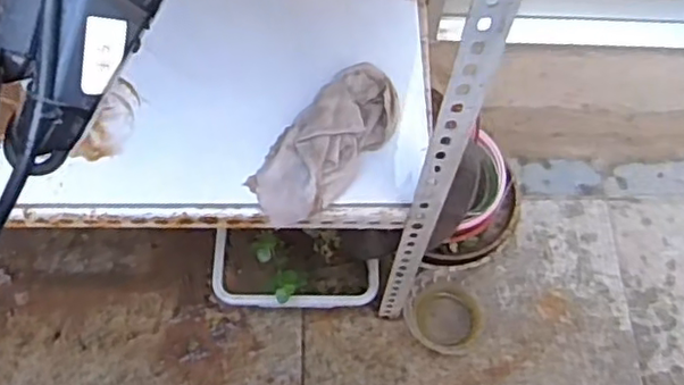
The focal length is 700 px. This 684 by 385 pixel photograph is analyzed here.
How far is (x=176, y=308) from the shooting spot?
1.013 meters

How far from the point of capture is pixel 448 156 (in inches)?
24.23

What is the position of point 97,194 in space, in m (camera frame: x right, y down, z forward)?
(-0.248, 0.002, 0.711)

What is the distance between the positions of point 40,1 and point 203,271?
2.810ft

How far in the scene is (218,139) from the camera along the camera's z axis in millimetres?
750

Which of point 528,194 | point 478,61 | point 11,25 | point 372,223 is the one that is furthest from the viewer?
point 528,194

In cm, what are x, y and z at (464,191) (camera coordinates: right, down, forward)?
(14.9, -0.1, 85.7)

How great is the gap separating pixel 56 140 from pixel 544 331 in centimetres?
91.5

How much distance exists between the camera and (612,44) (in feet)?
3.389

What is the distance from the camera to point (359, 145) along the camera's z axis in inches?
28.14

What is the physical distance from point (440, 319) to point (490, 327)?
0.238 ft

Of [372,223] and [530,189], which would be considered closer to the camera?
[372,223]

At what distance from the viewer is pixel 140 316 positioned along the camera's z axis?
3.290 feet

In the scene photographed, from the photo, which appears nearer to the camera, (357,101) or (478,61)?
(478,61)

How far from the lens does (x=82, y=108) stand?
21.9 centimetres

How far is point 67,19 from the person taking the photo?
8.31 inches

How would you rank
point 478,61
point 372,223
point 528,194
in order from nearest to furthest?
point 478,61
point 372,223
point 528,194

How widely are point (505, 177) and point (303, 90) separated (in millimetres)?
389

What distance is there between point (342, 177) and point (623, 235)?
0.571 meters

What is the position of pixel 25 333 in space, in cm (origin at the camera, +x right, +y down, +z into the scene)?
(-44.3, 19.7, 98.3)

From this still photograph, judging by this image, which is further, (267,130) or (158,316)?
(158,316)

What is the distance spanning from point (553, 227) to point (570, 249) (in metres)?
0.041

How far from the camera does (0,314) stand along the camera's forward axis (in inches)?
39.01
